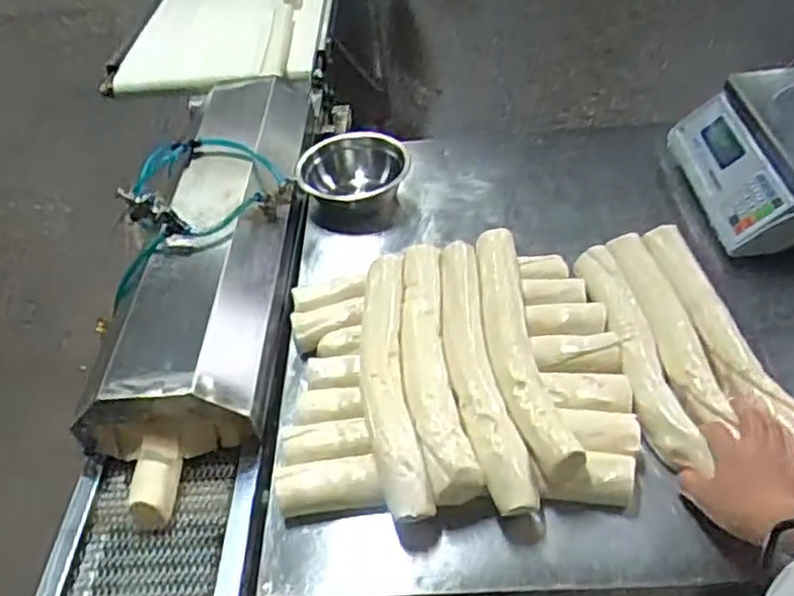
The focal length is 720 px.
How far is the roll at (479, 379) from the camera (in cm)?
80.5
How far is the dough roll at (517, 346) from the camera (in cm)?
82.6
